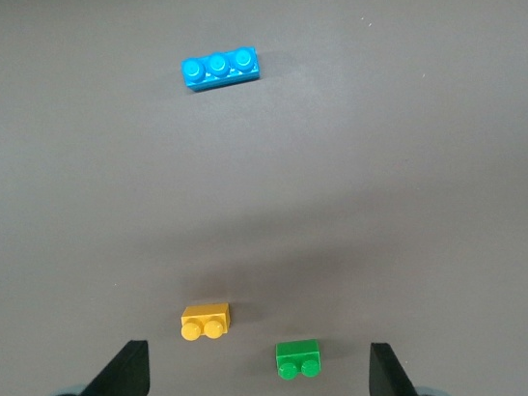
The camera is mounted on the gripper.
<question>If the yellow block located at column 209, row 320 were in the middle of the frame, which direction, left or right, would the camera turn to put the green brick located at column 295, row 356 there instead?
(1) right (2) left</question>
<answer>1</answer>
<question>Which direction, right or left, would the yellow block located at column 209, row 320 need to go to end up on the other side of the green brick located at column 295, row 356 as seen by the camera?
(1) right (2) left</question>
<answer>1</answer>
